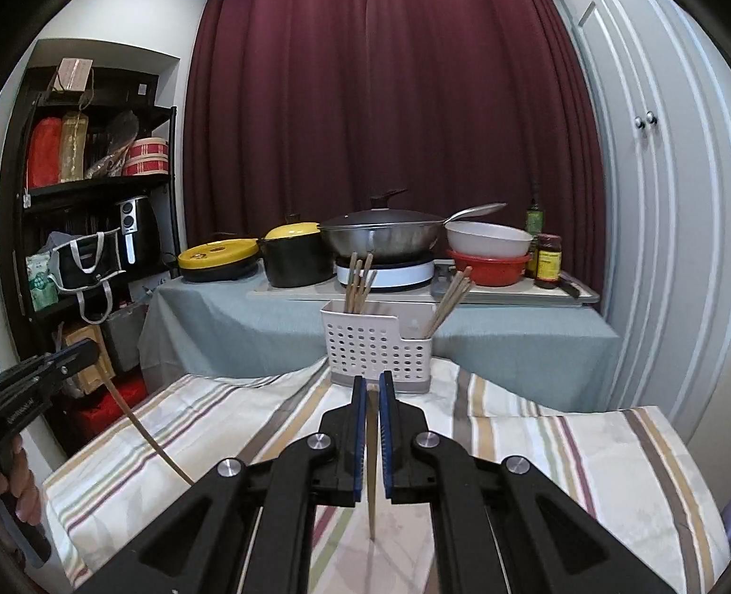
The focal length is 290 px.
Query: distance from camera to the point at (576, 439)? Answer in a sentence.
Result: The camera is 30.1 centimetres from the point at (576, 439).
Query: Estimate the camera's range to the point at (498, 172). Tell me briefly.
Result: About 89.9 centimetres from the camera.
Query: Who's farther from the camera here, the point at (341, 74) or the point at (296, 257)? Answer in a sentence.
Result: The point at (341, 74), it's more distant.
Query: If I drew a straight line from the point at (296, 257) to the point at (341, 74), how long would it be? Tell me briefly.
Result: Roughly 81.0 centimetres.
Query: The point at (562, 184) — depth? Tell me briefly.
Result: Close to 70.3 centimetres.
